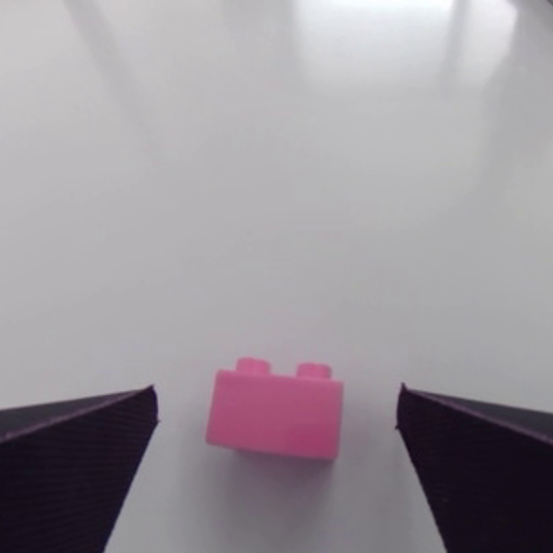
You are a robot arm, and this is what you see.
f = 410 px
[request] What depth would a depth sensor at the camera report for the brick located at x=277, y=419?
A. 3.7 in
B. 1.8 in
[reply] A.
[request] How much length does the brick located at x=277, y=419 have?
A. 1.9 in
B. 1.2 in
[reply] B.
